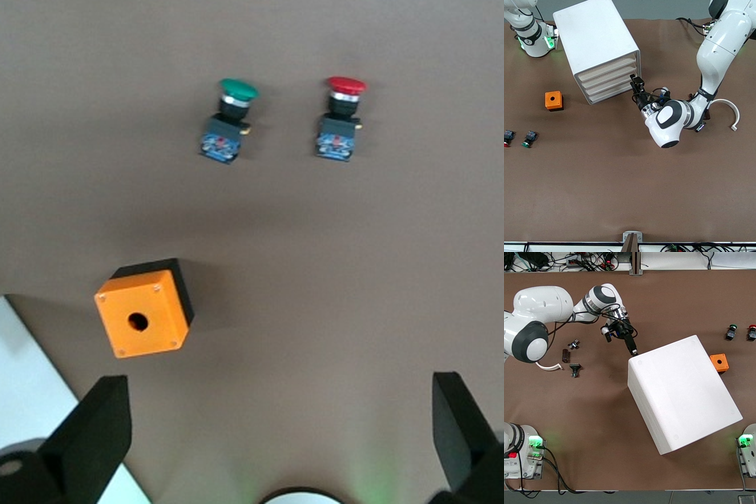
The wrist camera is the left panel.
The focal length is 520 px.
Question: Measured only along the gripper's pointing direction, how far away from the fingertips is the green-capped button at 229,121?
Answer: The forward distance from the fingertips along the approach axis to the green-capped button at 229,121 is 36.3 cm.

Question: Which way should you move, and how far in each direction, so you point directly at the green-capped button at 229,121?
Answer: The horizontal and vertical correction to target the green-capped button at 229,121 is 7.2 cm left and 9.1 cm up.

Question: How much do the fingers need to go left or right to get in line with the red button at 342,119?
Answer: The TCP must translate sideways to align with the red button at 342,119, by 4.1 cm right.

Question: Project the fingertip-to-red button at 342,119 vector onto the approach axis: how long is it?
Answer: The red button at 342,119 lies ahead of the gripper tips, along the gripper axis, by 36.2 cm.

